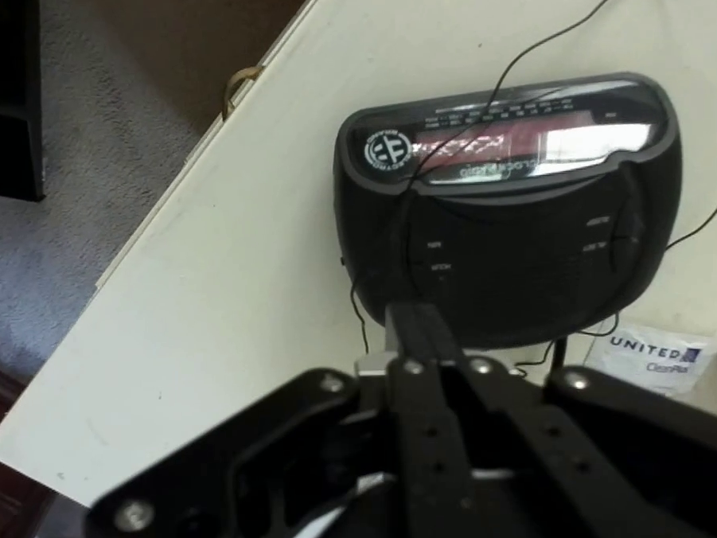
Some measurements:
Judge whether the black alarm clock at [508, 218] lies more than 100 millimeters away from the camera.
yes
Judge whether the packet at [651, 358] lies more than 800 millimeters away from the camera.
no
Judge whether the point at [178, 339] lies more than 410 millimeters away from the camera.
no
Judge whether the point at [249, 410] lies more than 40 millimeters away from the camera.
yes
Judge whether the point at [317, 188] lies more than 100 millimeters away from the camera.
yes
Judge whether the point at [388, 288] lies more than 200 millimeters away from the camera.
yes
